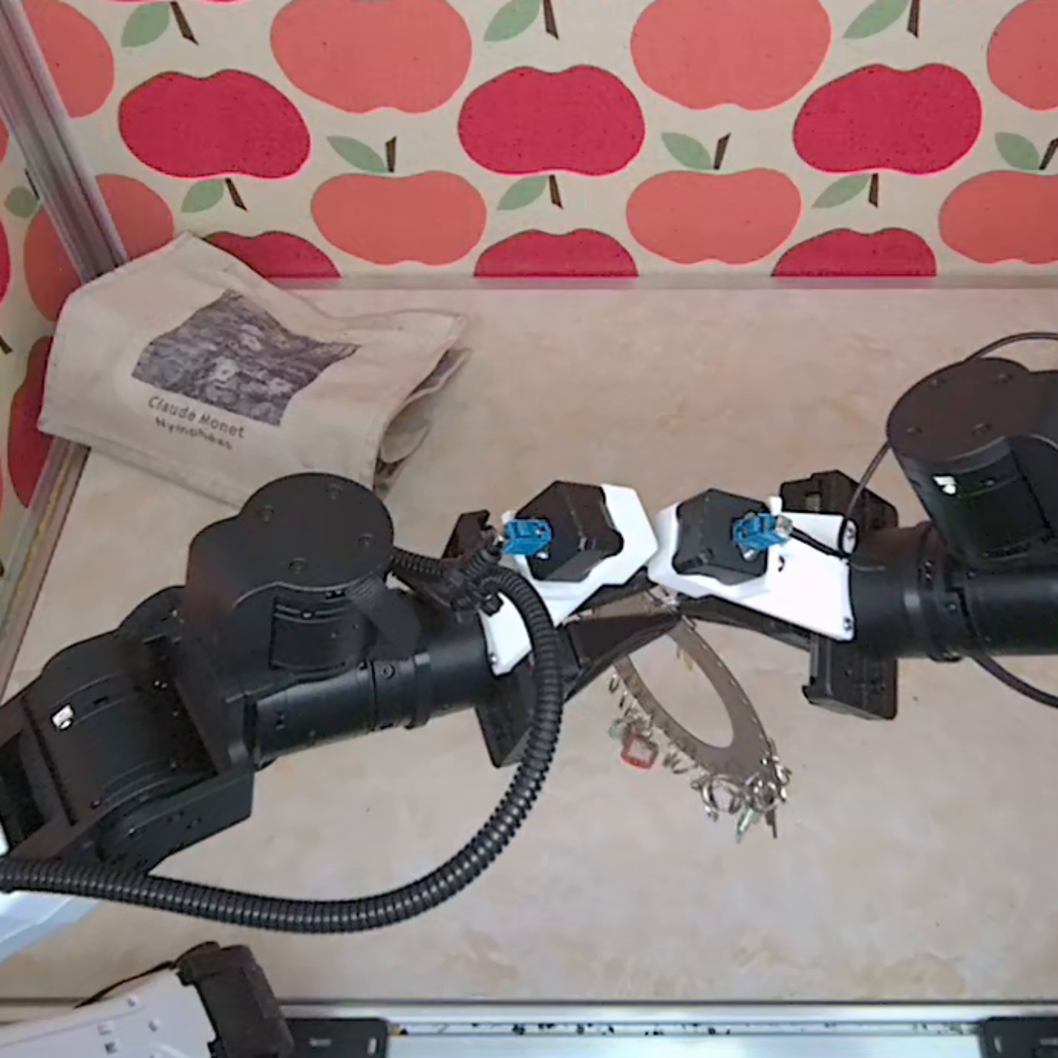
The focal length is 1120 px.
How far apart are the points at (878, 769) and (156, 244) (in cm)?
88.6
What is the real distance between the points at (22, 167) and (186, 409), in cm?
32.0
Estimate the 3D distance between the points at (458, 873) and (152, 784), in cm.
12.2
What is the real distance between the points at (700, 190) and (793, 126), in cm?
11.7
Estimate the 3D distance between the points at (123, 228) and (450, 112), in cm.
40.7
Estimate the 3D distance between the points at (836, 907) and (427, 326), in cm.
65.4
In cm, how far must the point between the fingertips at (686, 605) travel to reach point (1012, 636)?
17.2
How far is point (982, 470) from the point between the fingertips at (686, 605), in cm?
21.1
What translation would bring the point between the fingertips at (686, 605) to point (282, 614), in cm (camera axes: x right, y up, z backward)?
-15.9, 2.9, 16.6
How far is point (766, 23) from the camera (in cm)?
104.8
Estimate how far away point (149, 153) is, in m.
1.157
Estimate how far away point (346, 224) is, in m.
1.229
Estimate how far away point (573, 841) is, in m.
0.857
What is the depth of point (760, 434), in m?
1.110
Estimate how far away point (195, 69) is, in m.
1.086
